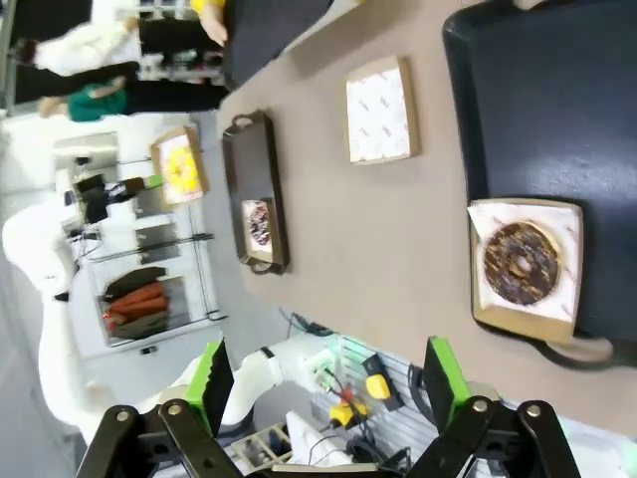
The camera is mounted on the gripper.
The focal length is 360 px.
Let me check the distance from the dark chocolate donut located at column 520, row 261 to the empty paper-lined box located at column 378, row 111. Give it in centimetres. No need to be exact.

31 centimetres

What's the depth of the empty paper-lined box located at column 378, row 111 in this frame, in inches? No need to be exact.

20 inches

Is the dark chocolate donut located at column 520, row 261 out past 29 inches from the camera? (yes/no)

no

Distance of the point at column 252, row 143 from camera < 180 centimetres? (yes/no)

yes

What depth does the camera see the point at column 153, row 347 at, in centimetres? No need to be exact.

389 centimetres

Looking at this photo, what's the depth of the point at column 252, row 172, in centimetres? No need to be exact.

92 centimetres

